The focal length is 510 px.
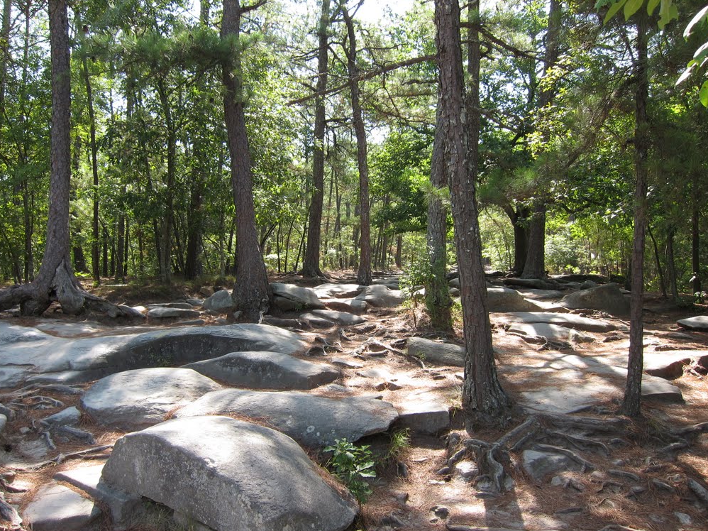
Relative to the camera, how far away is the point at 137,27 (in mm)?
14018

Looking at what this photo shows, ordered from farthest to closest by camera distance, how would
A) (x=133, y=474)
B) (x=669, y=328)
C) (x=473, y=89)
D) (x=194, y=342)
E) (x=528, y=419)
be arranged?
(x=669, y=328), (x=473, y=89), (x=194, y=342), (x=528, y=419), (x=133, y=474)

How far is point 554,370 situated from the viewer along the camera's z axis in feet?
24.1

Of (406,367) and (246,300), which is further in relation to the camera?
(246,300)

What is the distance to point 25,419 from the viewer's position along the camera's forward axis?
5.07 meters

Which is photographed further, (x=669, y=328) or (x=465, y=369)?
(x=669, y=328)

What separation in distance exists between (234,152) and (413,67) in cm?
770

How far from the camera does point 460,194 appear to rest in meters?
5.36

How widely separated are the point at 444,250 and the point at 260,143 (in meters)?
7.24

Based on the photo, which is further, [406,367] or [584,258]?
[584,258]

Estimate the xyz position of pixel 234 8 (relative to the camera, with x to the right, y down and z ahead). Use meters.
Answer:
(-2.62, -5.62, 11.24)

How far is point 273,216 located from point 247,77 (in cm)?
533

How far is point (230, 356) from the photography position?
6.76 meters

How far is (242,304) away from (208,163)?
5583 millimetres

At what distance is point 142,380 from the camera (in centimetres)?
562

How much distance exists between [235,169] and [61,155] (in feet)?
11.7

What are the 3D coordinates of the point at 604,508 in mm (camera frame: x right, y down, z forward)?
(1960, 1899, 4036)

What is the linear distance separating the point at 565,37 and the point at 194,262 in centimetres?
1403

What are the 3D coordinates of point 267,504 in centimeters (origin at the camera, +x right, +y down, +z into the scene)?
(-54, 149, 321)

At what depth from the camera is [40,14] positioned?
15.3 metres

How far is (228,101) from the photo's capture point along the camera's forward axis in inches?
445

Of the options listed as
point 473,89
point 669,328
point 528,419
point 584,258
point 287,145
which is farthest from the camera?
point 584,258

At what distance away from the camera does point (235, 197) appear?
11383mm
